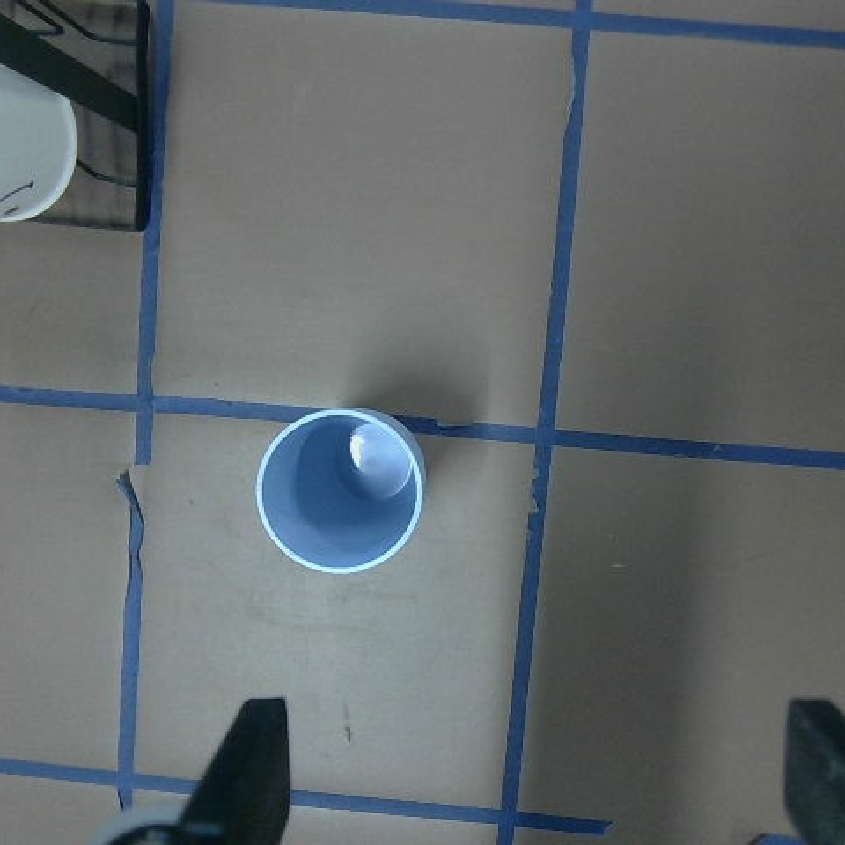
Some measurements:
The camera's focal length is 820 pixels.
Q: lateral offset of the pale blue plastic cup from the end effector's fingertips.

0.090 meters left

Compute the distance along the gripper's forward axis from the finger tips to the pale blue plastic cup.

0.322 meters

